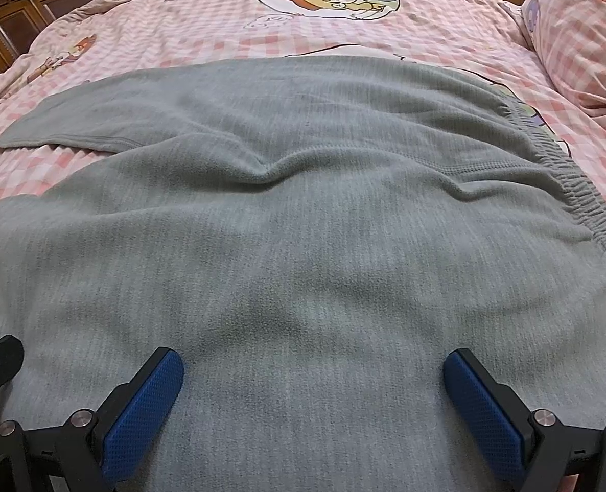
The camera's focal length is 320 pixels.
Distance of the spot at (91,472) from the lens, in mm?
42
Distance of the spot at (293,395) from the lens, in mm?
88
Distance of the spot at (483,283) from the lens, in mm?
112
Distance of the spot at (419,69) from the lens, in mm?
265
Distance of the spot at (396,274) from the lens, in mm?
115
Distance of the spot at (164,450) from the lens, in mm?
76
